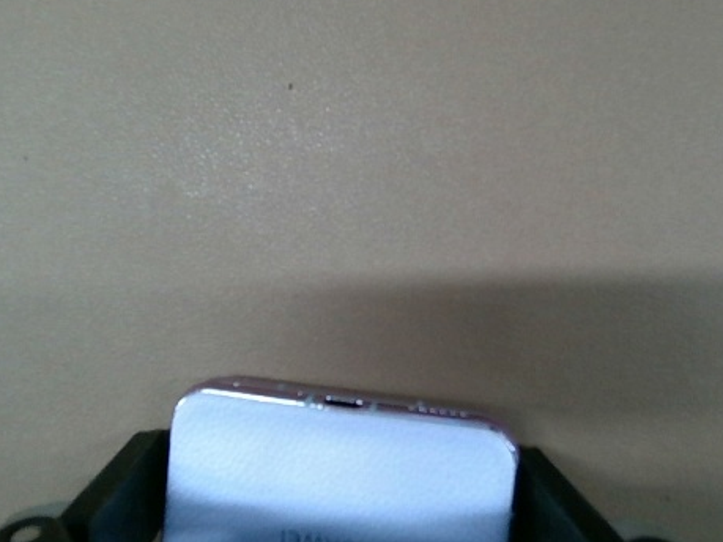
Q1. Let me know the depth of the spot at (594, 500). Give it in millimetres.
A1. 143 millimeters

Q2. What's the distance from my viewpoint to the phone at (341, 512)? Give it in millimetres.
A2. 131 millimeters

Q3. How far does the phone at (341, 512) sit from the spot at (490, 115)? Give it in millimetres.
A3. 95 millimeters

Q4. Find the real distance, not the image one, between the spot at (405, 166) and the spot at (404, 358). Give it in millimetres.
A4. 46 millimeters

